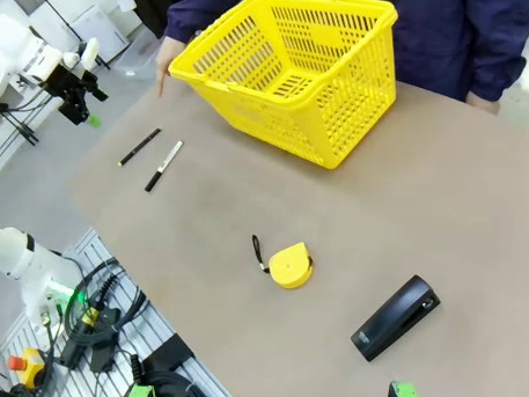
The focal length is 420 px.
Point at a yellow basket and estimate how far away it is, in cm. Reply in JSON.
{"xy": [295, 67], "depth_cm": 82.4}
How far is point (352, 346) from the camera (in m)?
0.523
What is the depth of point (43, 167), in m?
3.130
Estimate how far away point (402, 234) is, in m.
0.566
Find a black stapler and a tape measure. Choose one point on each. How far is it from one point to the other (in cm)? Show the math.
Black stapler: pixel (413, 299), depth: about 46.7 cm
Tape measure: pixel (291, 266), depth: about 59.2 cm
Offset across the image: about 14.1 cm
Depth offset = 59.2 - 46.7 = 12.5 cm
Straight-line distance = sqrt(offset across the image^2 + depth offset^2) = sqrt(14.1^2 + 12.5^2) = 18.8 cm
